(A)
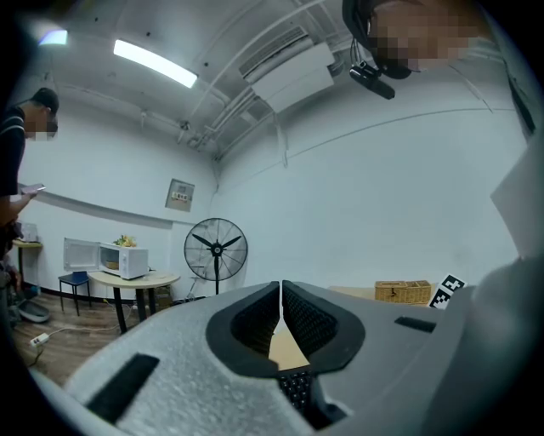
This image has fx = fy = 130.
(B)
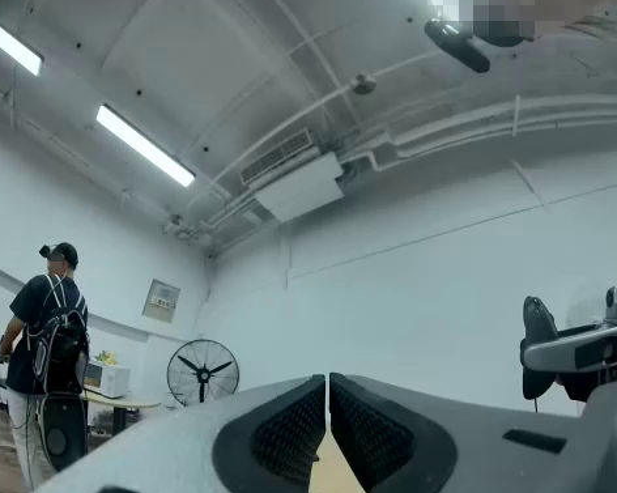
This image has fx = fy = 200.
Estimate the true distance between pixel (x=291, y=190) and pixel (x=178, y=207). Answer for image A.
1.97 m

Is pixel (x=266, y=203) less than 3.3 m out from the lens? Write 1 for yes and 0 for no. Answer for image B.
1

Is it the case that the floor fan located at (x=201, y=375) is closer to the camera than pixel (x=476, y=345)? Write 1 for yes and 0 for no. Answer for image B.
0

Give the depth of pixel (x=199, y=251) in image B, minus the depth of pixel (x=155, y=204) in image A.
1.56 m

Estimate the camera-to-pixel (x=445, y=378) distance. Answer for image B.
0.91 m

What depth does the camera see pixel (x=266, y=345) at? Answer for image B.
1.84 m

